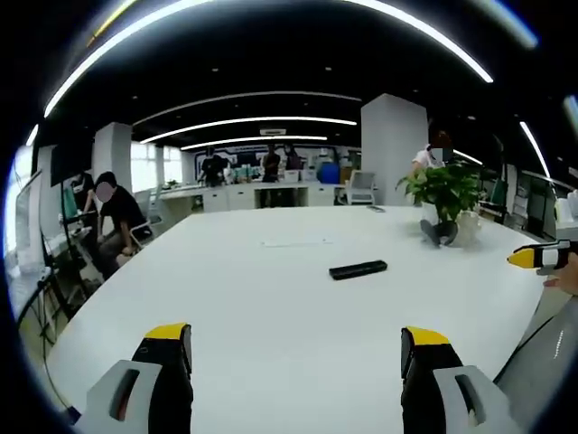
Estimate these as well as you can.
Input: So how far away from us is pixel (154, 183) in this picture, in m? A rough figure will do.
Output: The camera is 3.49 meters from pixel (154, 183).
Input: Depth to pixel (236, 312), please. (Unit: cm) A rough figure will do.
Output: Looks like 31 centimeters.
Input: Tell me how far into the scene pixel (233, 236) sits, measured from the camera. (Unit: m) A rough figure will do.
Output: Roughly 0.67 meters.
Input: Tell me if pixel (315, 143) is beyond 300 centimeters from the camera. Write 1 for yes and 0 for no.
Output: 1
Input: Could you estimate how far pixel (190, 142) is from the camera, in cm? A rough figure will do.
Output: Maybe 420 centimeters.
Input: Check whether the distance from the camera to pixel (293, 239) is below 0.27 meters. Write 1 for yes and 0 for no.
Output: 0
